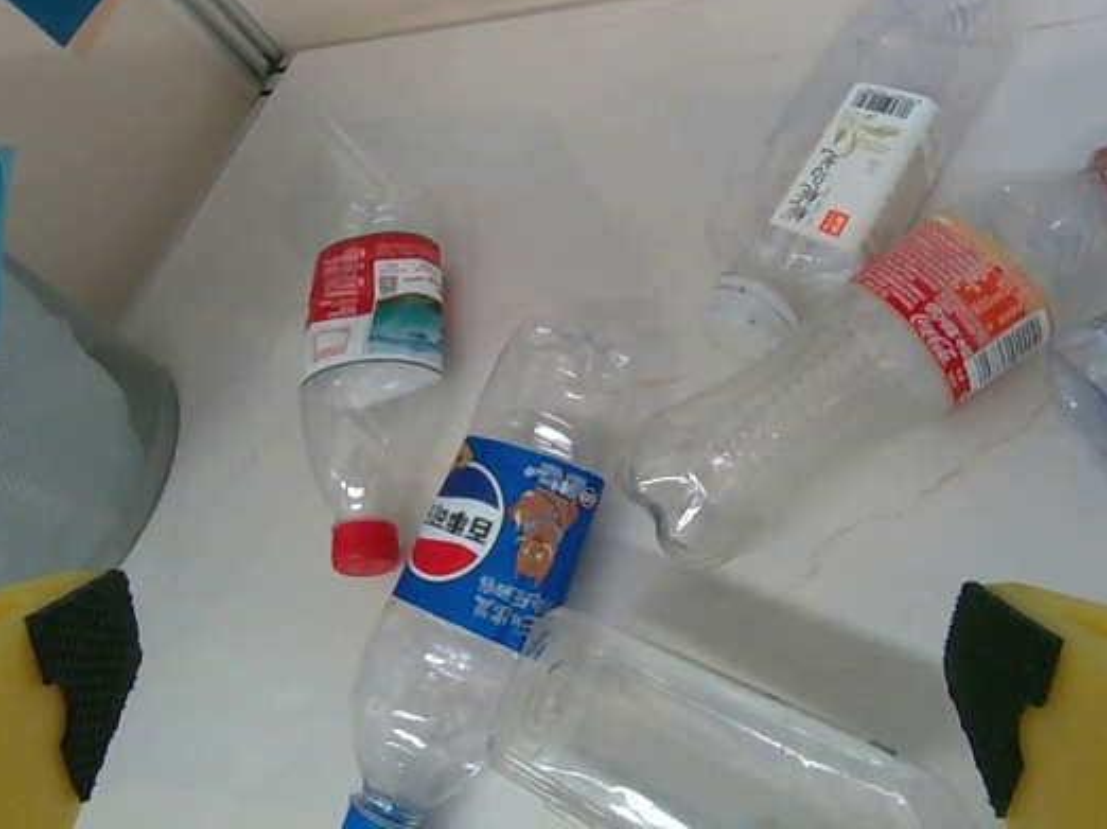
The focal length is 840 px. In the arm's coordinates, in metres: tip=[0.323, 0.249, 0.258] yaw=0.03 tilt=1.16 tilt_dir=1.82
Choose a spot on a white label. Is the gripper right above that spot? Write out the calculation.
White label: pixel (853, 162)
Where the gripper would land: (874, 827)
Gap right in the image ≈ 0.054 m, after correcting for the viewing angle (in raw pixels, the point is left of the landing spot)
Gap up in the image ≈ 0.236 m
Image right, in the arm's axes = (cos(yaw), sin(yaw)) = (cos(0.03), sin(0.03)) = (1.000, 0.030)
Image up, in the arm's axes = (-sin(yaw), cos(yaw)) = (-0.030, 1.000)
Move = gap right × image right + gap up × image up = 0.054 × (1.000, 0.030) + 0.236 × (-0.030, 1.000) = (0.047, 0.238) m
Goal = tip + move = (0.323, 0.249) + (0.047, 0.238) = (0.370, 0.487) m
Length of the move = √(0.047² + 0.238²) = 0.243 m
Lined up (within 0.02 m)? 0.243 ≥ 0.02, so no
